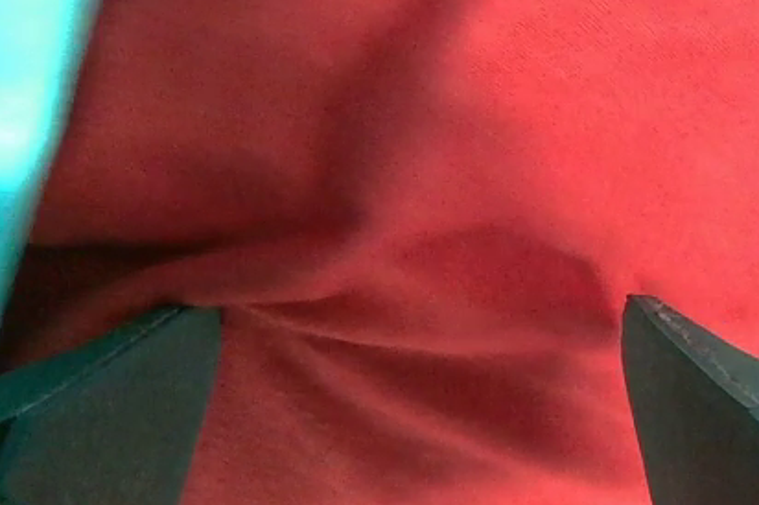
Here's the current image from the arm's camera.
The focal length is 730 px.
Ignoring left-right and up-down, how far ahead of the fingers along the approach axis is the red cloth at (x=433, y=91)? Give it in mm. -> 26
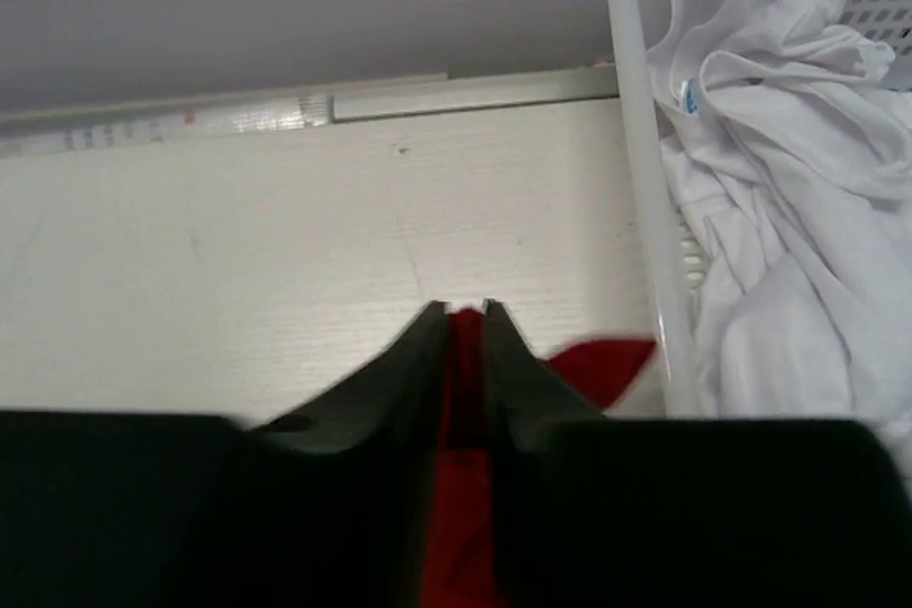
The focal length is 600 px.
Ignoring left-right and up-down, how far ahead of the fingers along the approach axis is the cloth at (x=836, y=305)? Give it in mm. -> 78
